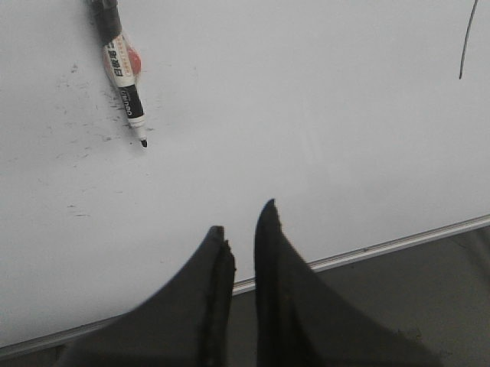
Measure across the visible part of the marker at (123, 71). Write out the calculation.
Physical size ~ 1.9 cm
Opposite edges: (110, 75), (132, 70)
Apparent size = sqrt((132 - 110)**2 + (75 - 70)**2) = 23 px
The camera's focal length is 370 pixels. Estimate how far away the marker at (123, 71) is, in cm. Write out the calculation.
Distance = focal length * physical size / apparent size = 370 * 1.9 / 23 = 30.6 cm
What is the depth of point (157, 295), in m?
0.078
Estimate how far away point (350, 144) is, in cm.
41.0
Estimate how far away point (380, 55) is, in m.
0.376
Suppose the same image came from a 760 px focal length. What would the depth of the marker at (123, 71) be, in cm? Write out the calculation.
Distance = focal length * physical size / apparent size = 760 * 1.9 / 23 = 62.8 cm
